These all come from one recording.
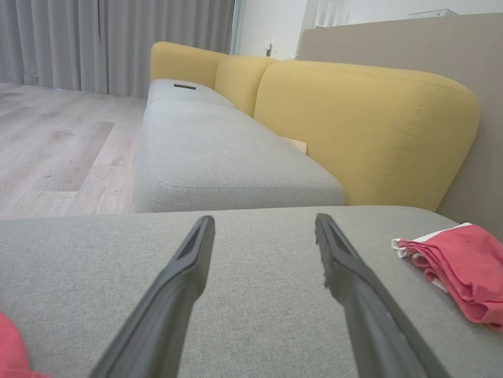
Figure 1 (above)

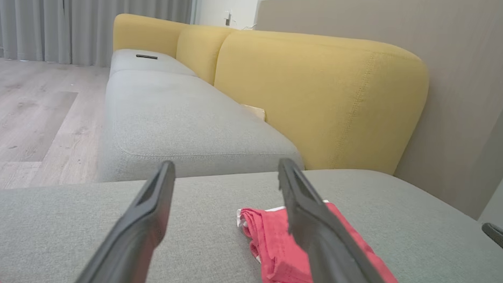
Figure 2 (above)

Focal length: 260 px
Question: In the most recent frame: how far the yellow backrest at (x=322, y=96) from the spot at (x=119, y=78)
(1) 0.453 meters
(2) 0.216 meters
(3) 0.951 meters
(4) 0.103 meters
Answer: 3

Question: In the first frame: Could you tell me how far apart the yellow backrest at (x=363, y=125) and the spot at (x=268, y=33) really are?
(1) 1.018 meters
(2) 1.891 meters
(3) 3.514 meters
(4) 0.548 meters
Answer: 2

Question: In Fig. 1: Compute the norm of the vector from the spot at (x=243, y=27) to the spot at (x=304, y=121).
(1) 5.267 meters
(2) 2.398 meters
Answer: 2

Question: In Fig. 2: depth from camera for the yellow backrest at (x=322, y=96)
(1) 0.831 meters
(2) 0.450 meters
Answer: 1

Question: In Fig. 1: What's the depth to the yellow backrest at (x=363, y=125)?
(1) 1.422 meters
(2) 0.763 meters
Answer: 2

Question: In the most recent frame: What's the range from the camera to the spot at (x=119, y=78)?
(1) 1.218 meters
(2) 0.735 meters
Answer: 1

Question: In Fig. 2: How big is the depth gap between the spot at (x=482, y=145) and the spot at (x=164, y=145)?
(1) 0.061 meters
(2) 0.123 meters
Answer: 2

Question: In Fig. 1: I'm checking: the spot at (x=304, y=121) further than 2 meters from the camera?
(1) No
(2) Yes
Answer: 1

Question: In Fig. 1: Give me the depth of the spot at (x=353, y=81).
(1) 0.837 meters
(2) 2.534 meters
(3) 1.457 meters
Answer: 1

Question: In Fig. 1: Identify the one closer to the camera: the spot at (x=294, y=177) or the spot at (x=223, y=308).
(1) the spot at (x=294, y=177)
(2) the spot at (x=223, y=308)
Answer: 2

